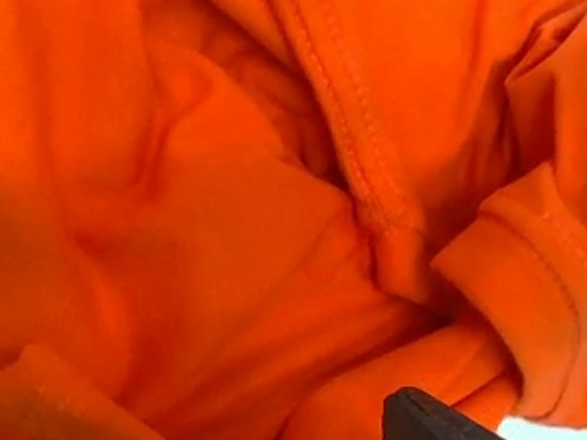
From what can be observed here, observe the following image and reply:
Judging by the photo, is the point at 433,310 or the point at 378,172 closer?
the point at 378,172

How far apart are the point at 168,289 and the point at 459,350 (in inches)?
3.37

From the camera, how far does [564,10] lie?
0.258m

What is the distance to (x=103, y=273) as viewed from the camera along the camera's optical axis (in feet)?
0.654

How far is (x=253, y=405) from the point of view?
22.6 centimetres

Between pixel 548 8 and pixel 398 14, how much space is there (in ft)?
0.182

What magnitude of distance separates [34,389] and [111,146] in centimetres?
6.4

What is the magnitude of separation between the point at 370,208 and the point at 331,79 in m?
0.038

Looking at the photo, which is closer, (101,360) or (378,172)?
(101,360)

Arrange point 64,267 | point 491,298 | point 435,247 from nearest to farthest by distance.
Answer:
1. point 64,267
2. point 491,298
3. point 435,247

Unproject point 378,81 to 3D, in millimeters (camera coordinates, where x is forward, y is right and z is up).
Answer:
(225, 23, 38)

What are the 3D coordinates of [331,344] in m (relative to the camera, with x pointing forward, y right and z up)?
(0.236, 0.011, -0.038)

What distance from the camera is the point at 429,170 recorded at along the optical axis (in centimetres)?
23.9

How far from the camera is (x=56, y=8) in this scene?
0.612 feet

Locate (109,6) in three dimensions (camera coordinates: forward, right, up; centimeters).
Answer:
(19.3, -4.5, 5.2)

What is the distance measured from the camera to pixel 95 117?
0.637 ft

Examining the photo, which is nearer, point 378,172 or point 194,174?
point 194,174

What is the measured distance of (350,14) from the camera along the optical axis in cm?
21.8

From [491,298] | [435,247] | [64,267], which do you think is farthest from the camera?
[435,247]

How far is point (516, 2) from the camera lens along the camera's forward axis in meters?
0.250

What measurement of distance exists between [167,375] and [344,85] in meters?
0.092

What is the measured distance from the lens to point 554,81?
9.26 inches

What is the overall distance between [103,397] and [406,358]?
88 mm
